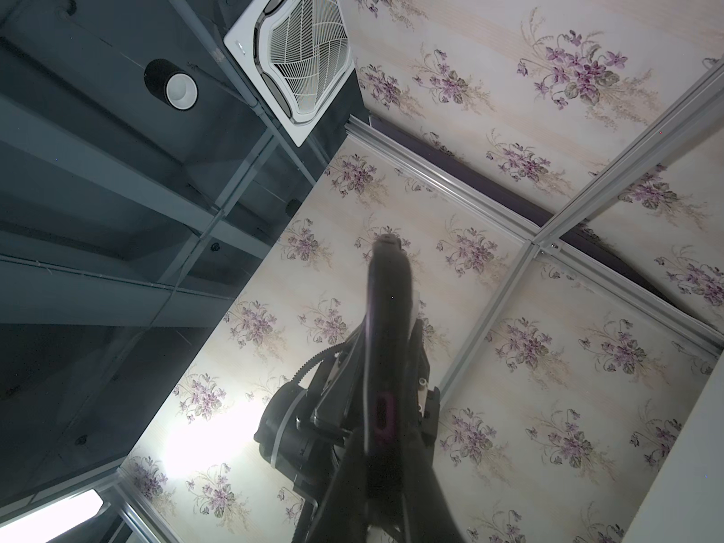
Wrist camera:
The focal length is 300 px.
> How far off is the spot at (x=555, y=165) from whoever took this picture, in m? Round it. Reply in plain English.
In this image, the depth of the spot at (x=555, y=165) is roughly 0.6 m.
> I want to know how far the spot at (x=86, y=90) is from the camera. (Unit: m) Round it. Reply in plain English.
The spot at (x=86, y=90) has a depth from the camera of 1.9 m.
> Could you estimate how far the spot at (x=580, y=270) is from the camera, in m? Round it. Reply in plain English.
From where the picture was taken, the spot at (x=580, y=270) is about 0.7 m away.
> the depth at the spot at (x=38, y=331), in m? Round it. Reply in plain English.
The z-distance from the camera to the spot at (x=38, y=331) is 2.4 m.
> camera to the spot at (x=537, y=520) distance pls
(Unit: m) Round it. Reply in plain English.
The spot at (x=537, y=520) has a depth from the camera of 0.6 m.
